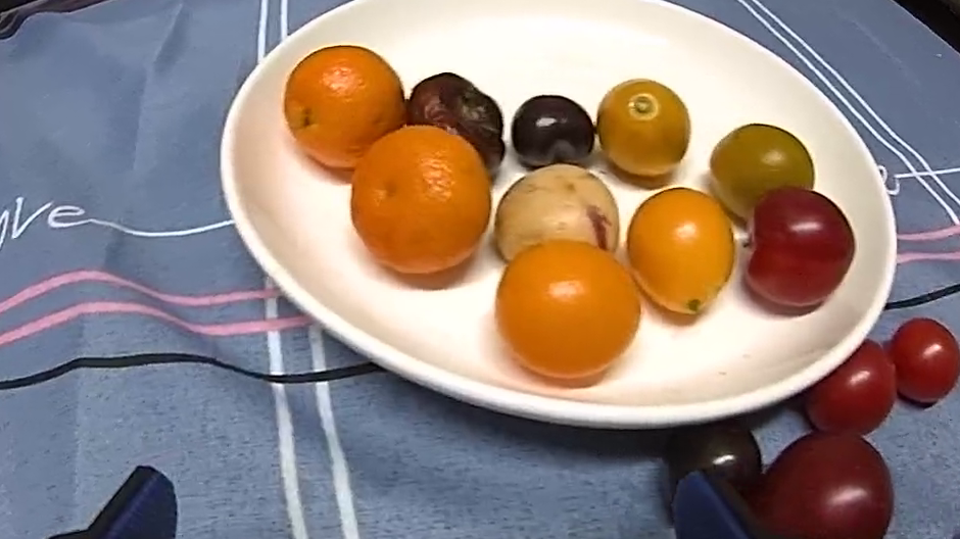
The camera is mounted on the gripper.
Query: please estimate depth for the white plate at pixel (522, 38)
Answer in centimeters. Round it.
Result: 29cm
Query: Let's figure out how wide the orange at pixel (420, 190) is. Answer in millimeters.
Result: 41mm
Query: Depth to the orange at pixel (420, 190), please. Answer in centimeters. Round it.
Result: 18cm
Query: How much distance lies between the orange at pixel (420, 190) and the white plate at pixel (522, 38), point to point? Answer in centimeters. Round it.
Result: 16cm
